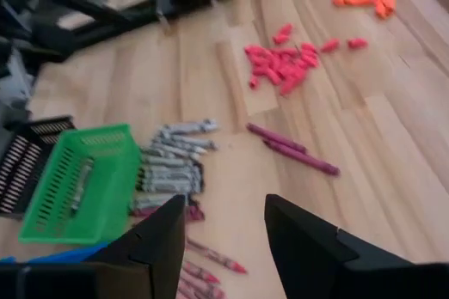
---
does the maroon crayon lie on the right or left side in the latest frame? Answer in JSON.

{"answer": "right"}

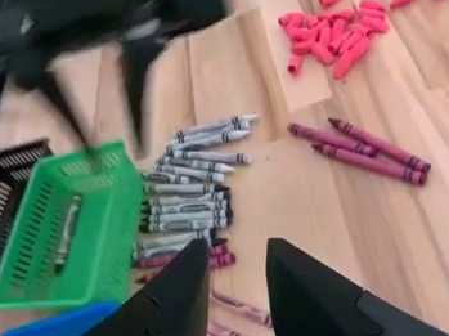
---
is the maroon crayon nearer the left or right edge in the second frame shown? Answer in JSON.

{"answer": "right"}

